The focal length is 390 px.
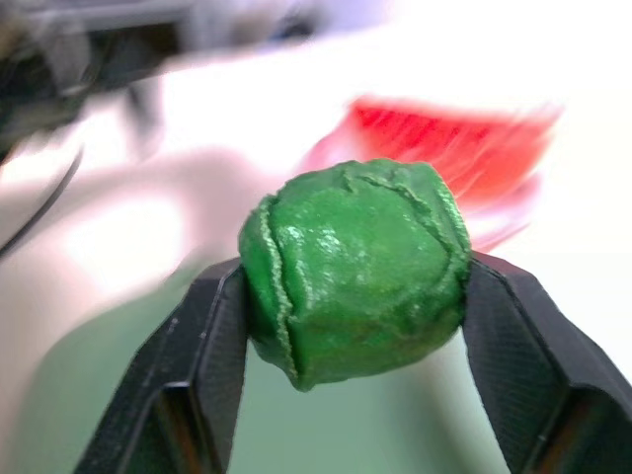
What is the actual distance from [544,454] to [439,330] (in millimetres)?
29

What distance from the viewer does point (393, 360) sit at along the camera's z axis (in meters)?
0.086

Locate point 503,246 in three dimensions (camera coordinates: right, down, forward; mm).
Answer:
(115, 6, 233)

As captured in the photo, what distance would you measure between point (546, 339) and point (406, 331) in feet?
0.087

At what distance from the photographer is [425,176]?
9.5 cm

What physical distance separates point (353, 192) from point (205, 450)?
0.194ft

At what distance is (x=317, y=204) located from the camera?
8.8 cm

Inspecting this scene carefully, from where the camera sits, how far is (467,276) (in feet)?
0.280

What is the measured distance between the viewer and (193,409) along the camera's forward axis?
0.060 meters

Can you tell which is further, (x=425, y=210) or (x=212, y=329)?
(x=425, y=210)

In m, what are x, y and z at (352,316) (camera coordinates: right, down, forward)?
(0.008, 0.016, 0.078)

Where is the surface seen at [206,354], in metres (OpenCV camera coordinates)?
(-0.017, 0.019, 0.063)

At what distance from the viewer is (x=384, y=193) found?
9.0cm

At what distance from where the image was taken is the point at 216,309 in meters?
0.069

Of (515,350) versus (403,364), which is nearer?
(515,350)

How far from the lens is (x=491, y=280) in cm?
7.7

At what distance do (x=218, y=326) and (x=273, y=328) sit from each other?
15 mm

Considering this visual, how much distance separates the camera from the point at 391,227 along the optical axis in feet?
0.282

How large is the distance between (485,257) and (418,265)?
0.016 metres

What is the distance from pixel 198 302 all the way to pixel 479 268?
0.057m
